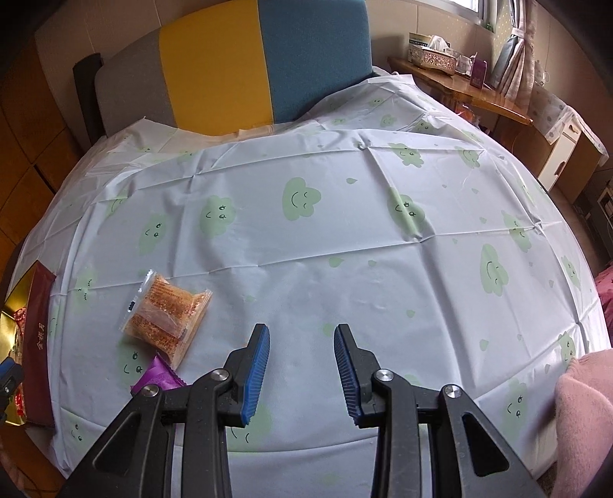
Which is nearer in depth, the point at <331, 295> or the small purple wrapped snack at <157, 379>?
the small purple wrapped snack at <157, 379>
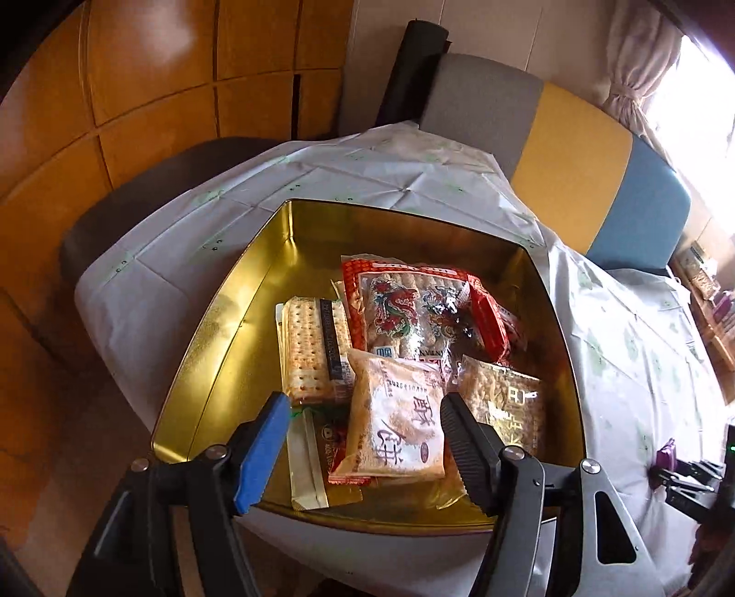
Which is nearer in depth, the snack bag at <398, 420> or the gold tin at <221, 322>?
the snack bag
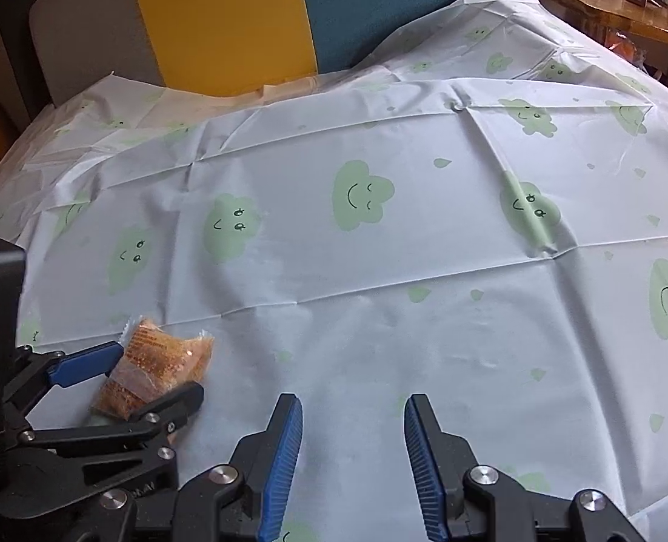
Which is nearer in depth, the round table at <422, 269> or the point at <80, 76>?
the round table at <422, 269>
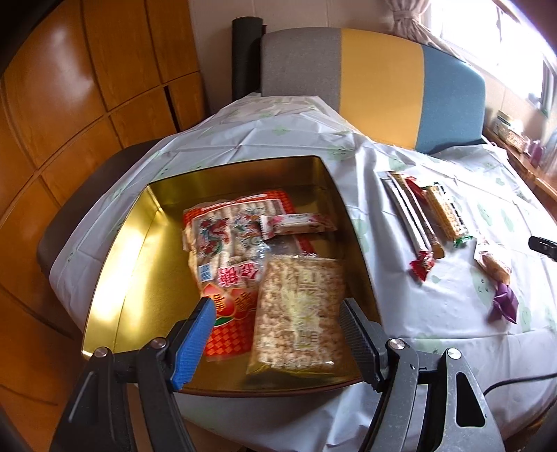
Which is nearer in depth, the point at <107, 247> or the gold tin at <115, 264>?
the gold tin at <115, 264>
